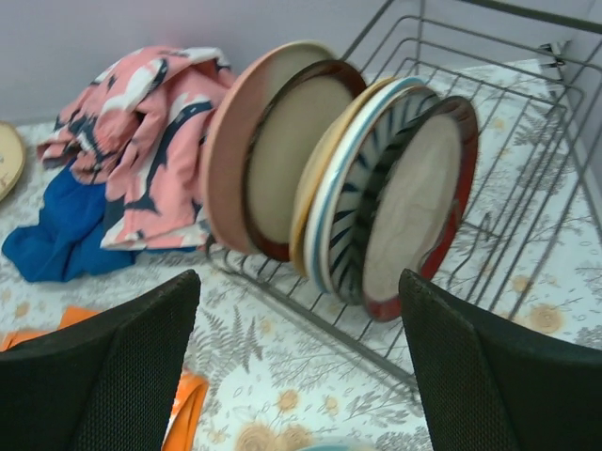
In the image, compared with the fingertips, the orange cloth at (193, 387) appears lower.
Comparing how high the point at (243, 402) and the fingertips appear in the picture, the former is lower.
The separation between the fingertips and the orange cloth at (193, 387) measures 296 mm.
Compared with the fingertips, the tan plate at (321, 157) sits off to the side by 15 mm to the right.
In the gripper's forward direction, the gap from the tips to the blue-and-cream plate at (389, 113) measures 173 mm.
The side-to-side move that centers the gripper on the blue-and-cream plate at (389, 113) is 69 mm to the right.
